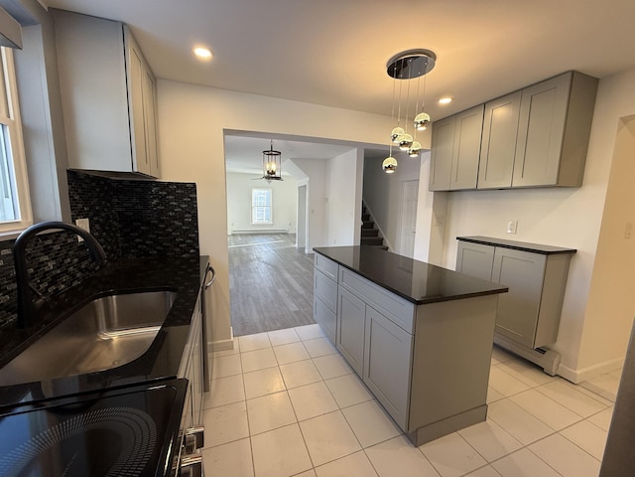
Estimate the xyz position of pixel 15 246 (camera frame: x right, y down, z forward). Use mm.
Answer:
(-1197, 33, 1045)

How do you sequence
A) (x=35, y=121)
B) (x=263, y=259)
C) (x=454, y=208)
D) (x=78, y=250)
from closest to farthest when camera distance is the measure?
(x=35, y=121) < (x=78, y=250) < (x=454, y=208) < (x=263, y=259)

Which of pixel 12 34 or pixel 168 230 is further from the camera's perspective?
pixel 168 230

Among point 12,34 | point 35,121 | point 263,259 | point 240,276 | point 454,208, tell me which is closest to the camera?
point 12,34

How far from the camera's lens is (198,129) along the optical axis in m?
2.36

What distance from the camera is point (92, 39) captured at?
1560 mm

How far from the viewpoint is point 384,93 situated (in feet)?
8.05

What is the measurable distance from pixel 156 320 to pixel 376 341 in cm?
144

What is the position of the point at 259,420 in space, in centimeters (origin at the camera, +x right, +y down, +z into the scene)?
(-40, 124, 180)

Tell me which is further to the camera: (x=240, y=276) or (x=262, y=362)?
(x=240, y=276)

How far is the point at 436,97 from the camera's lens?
2.56m

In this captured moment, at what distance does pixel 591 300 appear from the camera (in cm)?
219

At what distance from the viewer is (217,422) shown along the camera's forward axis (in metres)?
1.77

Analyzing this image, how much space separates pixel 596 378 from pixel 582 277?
933 millimetres

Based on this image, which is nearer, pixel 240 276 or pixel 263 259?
pixel 240 276

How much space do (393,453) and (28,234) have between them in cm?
214

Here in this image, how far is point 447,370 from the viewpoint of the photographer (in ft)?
5.37

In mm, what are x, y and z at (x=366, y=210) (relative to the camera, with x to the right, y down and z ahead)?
(1340, -771, 7191)

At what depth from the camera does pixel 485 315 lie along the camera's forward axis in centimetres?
167

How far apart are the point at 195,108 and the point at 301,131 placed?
38.6 inches

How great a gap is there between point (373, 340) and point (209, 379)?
4.40 ft

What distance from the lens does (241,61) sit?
196 centimetres

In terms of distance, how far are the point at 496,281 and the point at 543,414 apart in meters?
1.09
